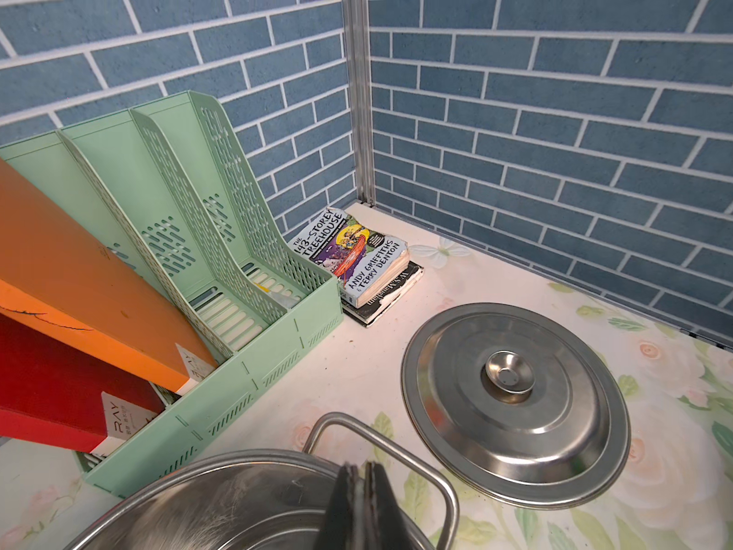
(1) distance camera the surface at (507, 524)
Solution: 29.5 centimeters
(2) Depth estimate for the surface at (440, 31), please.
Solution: 50.4 centimeters
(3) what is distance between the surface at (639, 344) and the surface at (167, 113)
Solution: 71.2 centimeters
